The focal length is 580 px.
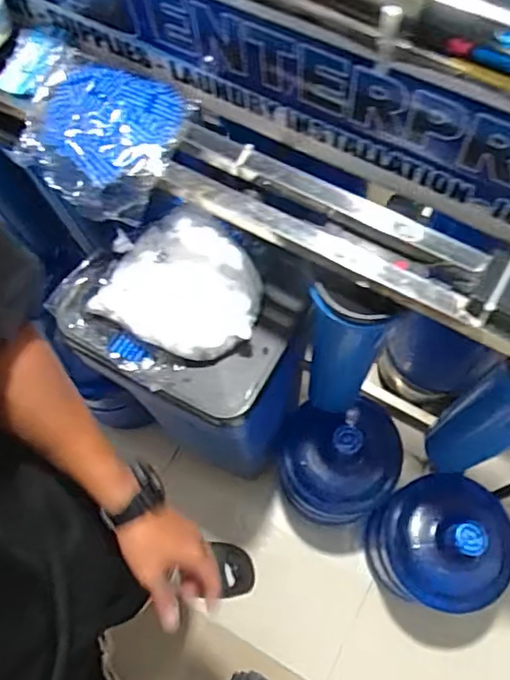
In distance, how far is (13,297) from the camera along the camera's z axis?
0.469 metres

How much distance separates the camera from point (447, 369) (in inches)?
48.64

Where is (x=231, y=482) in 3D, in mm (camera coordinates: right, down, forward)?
(-59, 356, 1470)

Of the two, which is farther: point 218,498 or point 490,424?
point 218,498

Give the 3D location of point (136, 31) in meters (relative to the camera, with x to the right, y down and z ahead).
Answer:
(-0.131, -0.343, 0.643)

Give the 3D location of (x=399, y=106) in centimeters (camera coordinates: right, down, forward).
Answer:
(13.5, -21.8, 53.4)

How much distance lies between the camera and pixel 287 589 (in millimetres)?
1425

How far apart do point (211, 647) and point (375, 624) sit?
0.390 metres

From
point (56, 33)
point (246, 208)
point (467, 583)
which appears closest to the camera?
point (246, 208)

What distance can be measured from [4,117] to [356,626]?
4.202 feet

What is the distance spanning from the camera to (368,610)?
4.577 ft

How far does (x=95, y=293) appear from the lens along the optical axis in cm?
83.6

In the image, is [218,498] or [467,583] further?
[218,498]

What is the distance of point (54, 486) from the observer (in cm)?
60.6

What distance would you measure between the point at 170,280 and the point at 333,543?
3.063 feet

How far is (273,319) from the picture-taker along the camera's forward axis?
0.845 meters

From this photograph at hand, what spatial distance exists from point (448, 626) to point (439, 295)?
1086 mm

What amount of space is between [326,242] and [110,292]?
1.127 feet

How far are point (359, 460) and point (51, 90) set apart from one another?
82.8cm

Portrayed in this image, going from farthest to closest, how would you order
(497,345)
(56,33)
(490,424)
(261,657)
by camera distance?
(261,657)
(490,424)
(56,33)
(497,345)

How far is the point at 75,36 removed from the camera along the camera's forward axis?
71.3 centimetres

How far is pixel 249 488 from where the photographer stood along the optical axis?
1471 mm

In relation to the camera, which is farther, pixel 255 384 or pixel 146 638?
pixel 146 638
